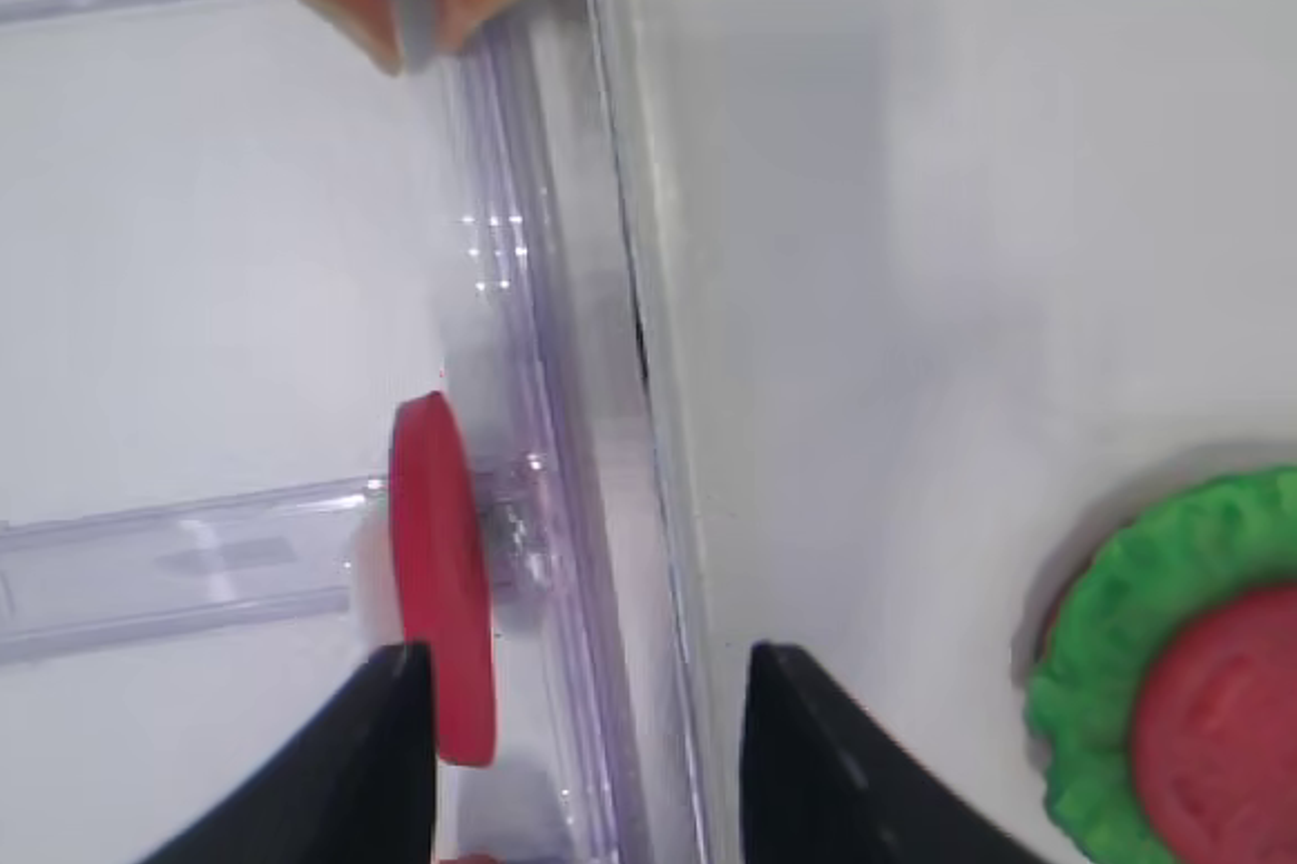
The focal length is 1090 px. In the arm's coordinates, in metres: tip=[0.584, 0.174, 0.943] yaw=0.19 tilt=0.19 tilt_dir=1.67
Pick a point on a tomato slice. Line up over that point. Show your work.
Tomato slice: at (438, 577)
Spot straight below the gripper: (572, 432)
Offset right in the image ≈ -0.026 m
Offset up in the image ≈ -0.013 m
Image right, in the arm's axes = (cos(yaw), sin(yaw)) = (cos(0.19), sin(0.19)) = (0.982, 0.189)
Image up, in the arm's axes = (-sin(yaw), cos(yaw)) = (-0.189, 0.982)
Move = offset right × image right + offset up × image up = -0.026 × (0.982, 0.189) + (-0.013) × (-0.189, 0.982) = (-0.023, -0.018) m
Target = tip + move = (0.584, 0.174) + (-0.023, -0.018) = (0.561, 0.156) m
Length of the move = √((-0.023)² + (-0.018)²) = 0.029 m
Lined up to begin with (within 0.02 m)? 0.029 ≥ 0.02, so no
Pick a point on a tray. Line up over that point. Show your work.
Tray: at (876, 282)
Spot straight below the gripper: (572, 432)
Offset right in the image ≈ 0.074 m
Offset up in the image ≈ 0.038 m
Image right, in the arm's axes = (cos(yaw), sin(yaw)) = (cos(0.19), sin(0.19)) = (0.982, 0.189)
Image up, in the arm's axes = (-sin(yaw), cos(yaw)) = (-0.189, 0.982)
Move = offset right × image right + offset up × image up = 0.074 × (0.982, 0.189) + 0.038 × (-0.189, 0.982) = (0.065, 0.051) m
Target = tip + move = (0.584, 0.174) + (0.065, 0.051) = (0.649, 0.225) m
Length of the move = √(0.065² + 0.051²) = 0.083 m
Lined up to begin with (within 0.02 m)? 0.083 ≥ 0.02, so no
